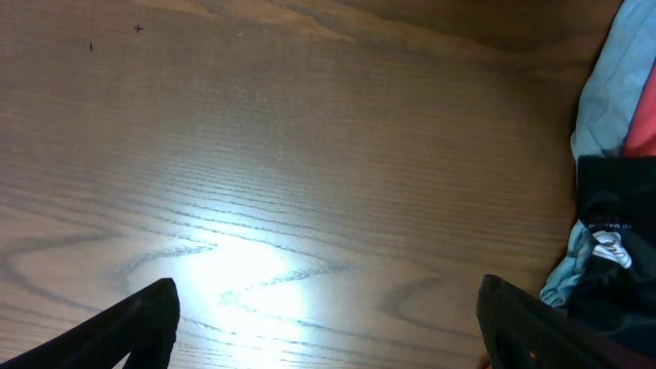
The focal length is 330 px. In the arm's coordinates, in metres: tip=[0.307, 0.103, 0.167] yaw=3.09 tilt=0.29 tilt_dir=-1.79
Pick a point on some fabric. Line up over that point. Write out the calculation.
Fabric: at (613, 87)
Spot straight below the gripper: (315, 194)
Error right in the picture ~ 0.233 m
Error up in the picture ~ 0.086 m
Picture right, in the arm's axes = (cos(yaw), sin(yaw)) = (cos(3.09), sin(3.09)) = (-0.999, 0.052)
Picture up, in the arm's axes = (-sin(yaw), cos(yaw)) = (-0.052, -0.999)
Move = error right * picture right + error up * picture up = 0.233 * (-0.999, 0.052) + 0.086 * (-0.052, -0.999) = (-0.237, -0.074) m
Goal = tip + move = (0.307, 0.103) + (-0.237, -0.074) = (0.070, 0.029) m
Distance to move = sqrt((-0.237)**2 + (-0.074)**2) = 0.248 m
Already lined up (within 0.02 m)? 0.248 >= 0.02, so no
